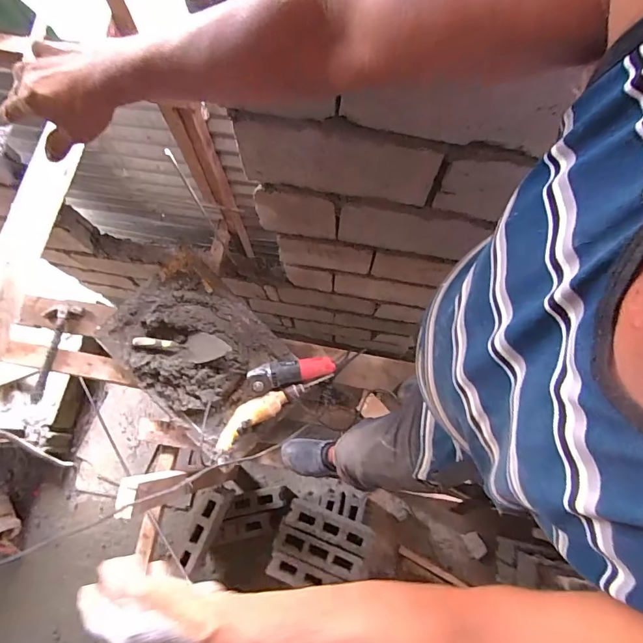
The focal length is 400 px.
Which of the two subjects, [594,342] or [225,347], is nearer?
[594,342]

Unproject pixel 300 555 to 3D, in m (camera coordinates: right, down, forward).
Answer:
(-0.091, 1.010, 1.741)

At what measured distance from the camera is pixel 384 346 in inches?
90.05

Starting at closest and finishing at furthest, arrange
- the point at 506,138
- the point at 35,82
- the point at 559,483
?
1. the point at 559,483
2. the point at 35,82
3. the point at 506,138

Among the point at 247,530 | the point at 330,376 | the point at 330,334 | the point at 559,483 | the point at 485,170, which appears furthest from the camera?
the point at 330,334

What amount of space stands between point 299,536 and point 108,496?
110.7 cm

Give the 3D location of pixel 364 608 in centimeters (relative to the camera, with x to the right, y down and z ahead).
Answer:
(3.7, 25.1, 35.2)

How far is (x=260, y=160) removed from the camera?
839 millimetres

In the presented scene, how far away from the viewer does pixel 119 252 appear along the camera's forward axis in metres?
1.56

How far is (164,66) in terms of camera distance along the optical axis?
356 mm

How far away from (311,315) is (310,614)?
1571mm

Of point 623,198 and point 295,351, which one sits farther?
point 295,351

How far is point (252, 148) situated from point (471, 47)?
0.61 metres

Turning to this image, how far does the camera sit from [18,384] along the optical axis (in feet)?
6.86

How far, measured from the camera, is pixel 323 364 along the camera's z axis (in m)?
1.28

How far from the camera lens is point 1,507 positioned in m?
2.02

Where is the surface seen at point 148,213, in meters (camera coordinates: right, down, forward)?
(-0.706, -0.443, 1.648)

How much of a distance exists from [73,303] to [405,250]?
1100 millimetres

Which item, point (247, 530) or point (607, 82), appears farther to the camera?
point (247, 530)

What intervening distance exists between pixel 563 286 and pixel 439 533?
85.98 inches

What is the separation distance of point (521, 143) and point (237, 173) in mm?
850

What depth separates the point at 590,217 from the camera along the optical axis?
0.23 m

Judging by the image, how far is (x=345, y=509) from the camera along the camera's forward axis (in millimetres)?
1920
